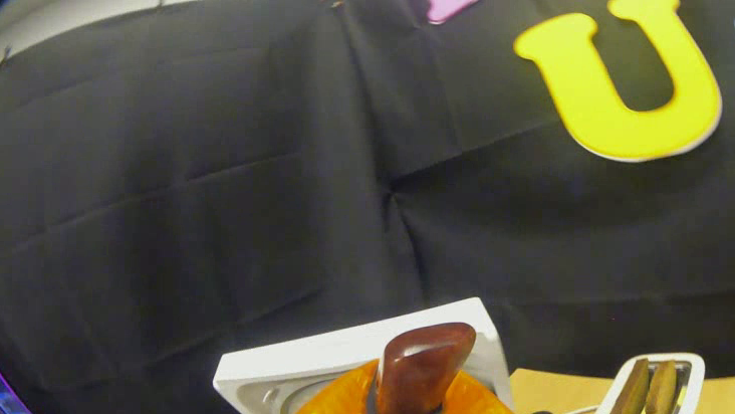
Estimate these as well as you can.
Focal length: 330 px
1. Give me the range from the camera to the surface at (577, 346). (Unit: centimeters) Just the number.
44.6
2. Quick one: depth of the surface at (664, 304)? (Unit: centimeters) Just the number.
31.8
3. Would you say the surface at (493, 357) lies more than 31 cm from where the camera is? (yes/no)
no
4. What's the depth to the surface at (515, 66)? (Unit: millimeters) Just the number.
461
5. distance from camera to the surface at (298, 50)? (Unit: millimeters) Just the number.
818
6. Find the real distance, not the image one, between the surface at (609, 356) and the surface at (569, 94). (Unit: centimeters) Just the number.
52.9
